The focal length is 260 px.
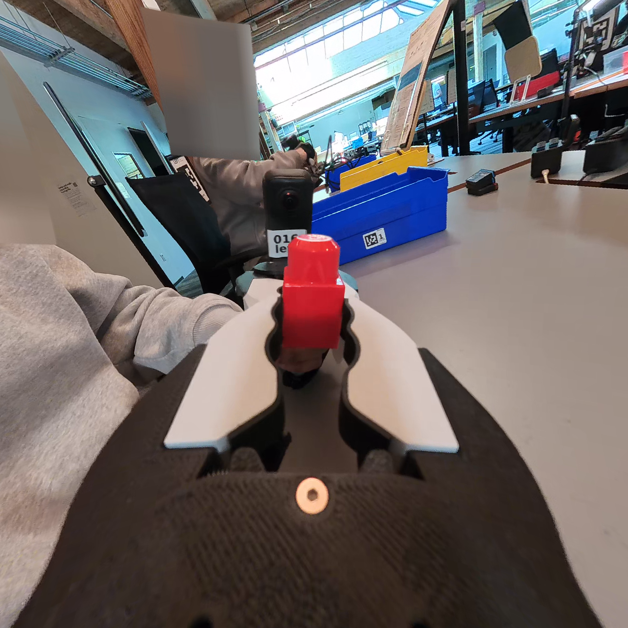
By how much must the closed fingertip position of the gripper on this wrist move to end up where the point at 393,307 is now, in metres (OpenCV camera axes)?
(0.105, -0.001, 0.200)

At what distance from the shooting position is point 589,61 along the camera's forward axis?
1.849 meters

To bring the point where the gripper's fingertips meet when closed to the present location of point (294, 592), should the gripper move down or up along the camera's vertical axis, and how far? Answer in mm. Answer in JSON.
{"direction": "down", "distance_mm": 49}

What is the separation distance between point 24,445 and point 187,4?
5.956 m

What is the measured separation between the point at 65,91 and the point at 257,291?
16.652ft

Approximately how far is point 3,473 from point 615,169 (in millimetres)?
889

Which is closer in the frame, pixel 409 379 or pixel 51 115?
pixel 409 379

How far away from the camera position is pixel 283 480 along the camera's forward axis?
0.053 m

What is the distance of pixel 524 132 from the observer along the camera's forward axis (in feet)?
8.598

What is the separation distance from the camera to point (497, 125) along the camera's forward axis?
233.5 centimetres

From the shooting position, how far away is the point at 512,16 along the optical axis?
1804 millimetres

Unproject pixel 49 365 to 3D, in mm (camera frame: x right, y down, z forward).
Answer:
(-255, 50, 254)

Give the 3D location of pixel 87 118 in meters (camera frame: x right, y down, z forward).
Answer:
(-2.970, -2.559, 3.450)

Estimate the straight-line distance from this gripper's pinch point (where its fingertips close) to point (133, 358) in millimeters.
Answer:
348

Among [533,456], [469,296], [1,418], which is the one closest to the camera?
[533,456]

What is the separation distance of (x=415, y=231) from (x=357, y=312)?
0.444 meters

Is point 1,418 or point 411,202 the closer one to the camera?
point 1,418

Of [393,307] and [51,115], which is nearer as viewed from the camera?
[393,307]

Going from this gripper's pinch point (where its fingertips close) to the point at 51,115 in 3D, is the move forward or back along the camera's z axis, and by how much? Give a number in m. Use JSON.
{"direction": "forward", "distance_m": 2.850}

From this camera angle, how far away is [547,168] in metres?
0.544

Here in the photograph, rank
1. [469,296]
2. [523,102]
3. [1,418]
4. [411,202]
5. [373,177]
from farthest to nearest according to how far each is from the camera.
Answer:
[523,102] → [373,177] → [411,202] → [469,296] → [1,418]

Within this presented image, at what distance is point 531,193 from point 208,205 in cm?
135.3

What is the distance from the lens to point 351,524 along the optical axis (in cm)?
4.7

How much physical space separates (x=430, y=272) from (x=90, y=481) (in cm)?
40.8

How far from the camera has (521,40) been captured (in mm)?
1853

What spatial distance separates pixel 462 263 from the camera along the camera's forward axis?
1.238 ft

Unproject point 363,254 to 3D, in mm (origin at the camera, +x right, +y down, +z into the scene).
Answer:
(97, -116, 517)
